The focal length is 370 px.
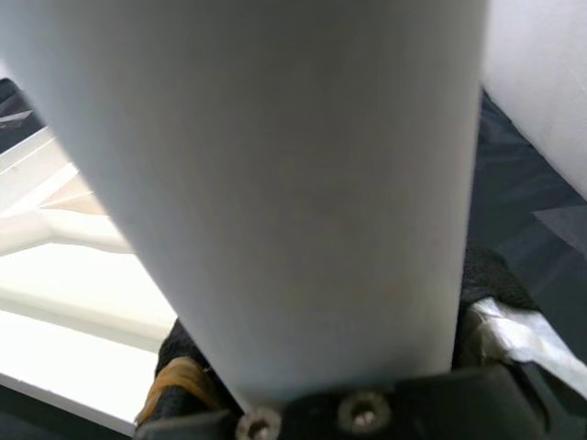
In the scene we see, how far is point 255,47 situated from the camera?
4.2 centimetres

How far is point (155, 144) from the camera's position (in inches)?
1.87

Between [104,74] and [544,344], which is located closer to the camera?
[104,74]

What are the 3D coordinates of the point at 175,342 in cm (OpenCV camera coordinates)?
(-2.5, 2.7, 7.8)

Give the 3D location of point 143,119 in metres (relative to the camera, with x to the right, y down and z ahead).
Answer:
(-0.019, -0.012, 0.046)

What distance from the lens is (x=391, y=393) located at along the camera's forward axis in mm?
61

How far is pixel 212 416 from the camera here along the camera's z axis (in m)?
0.065

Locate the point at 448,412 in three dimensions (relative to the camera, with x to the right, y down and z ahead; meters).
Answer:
(0.023, 0.029, 0.055)

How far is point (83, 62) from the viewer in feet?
0.144

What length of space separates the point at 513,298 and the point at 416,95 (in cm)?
4.7

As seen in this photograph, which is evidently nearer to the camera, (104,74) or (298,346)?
(104,74)

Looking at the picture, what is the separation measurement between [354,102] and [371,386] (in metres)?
0.055

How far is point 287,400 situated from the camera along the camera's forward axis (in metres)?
0.074

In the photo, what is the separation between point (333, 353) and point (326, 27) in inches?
2.07

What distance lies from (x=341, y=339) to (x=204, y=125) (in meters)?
0.043

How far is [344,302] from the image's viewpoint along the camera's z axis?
61 millimetres

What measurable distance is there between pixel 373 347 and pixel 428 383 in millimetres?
11

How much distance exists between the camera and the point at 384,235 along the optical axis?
56mm

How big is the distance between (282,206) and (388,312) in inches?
1.10

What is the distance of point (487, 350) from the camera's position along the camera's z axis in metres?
0.070
